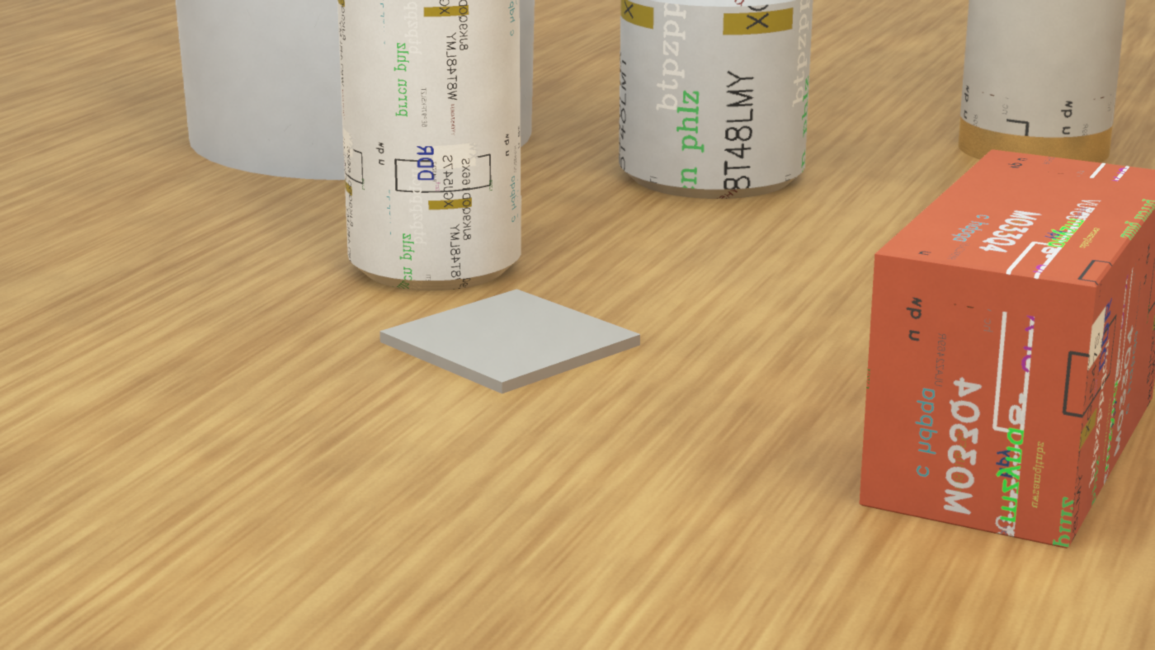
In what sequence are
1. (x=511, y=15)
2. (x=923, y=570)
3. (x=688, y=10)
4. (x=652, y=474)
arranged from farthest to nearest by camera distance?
(x=688, y=10) → (x=511, y=15) → (x=652, y=474) → (x=923, y=570)

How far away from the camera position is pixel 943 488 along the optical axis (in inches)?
20.70

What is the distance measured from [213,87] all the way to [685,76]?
8.56 inches

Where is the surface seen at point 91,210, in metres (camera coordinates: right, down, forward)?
(-0.205, -0.048, 0.802)

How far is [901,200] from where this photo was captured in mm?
821

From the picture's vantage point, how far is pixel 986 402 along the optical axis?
51.2 cm

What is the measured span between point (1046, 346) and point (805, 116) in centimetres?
34.7

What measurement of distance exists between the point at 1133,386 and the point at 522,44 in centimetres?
39.3

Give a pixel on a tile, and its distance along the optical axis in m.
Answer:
[510,340], 0.650 m

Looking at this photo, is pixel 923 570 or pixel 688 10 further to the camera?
pixel 688 10

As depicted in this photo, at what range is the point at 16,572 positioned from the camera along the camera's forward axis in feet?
1.64

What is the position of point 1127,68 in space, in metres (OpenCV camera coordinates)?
(0.307, -0.143, 1.060)

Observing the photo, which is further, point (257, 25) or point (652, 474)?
point (257, 25)

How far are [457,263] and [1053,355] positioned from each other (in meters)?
0.27

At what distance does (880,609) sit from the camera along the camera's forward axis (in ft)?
1.59

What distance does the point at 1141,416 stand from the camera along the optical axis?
1.959ft

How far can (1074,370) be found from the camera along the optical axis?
1.634 ft

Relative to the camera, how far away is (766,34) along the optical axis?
795 mm
